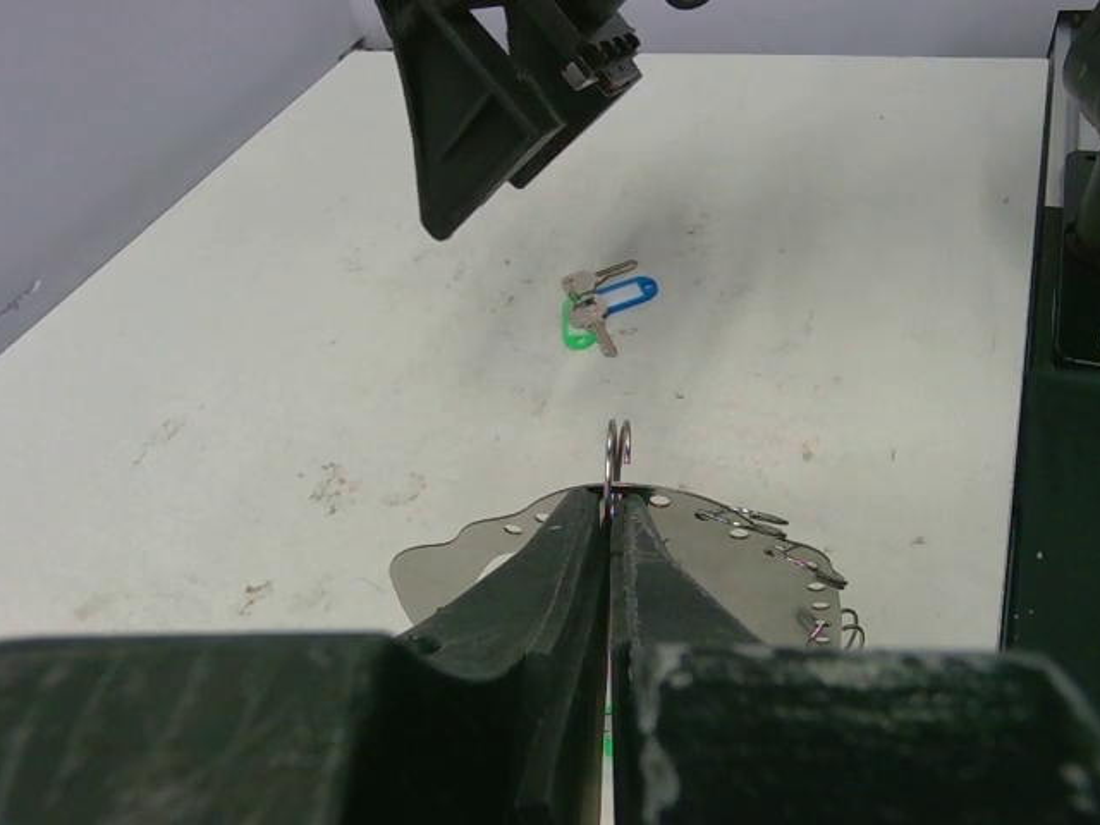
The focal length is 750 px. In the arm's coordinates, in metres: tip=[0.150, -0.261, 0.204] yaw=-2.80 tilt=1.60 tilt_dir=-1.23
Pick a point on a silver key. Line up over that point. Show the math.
Silver key: pixel (590, 313)
Where the gripper would land: (692, 784)
Offset right in the image ≈ -0.054 m
Offset up in the image ≈ 0.280 m
Image right, in the arm's axes = (cos(yaw), sin(yaw)) = (cos(-2.80), sin(-2.80)) = (-0.942, -0.335)
Image up, in the arm's axes = (-sin(yaw), cos(yaw)) = (0.335, -0.942)
Move = offset right · image right + offset up · image up = -0.054 · (-0.942, -0.335) + 0.280 · (0.335, -0.942) = (0.145, -0.246) m
Target = tip + move = (0.150, -0.261) + (0.145, -0.246) = (0.295, -0.507) m
Length of the move = √(0.145² + (-0.246)²) = 0.286 m
Lined up before moving (within 0.02 m)? 0.286 ≥ 0.02, so no
